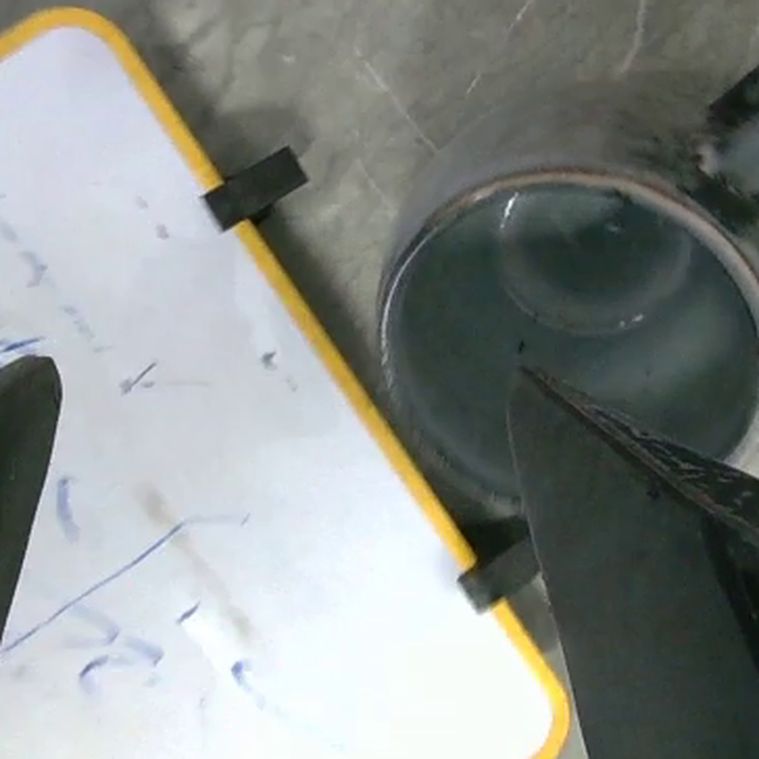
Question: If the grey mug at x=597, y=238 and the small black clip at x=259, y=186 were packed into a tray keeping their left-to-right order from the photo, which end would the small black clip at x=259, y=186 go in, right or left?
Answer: left

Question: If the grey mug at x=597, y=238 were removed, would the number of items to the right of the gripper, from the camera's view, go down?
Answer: yes

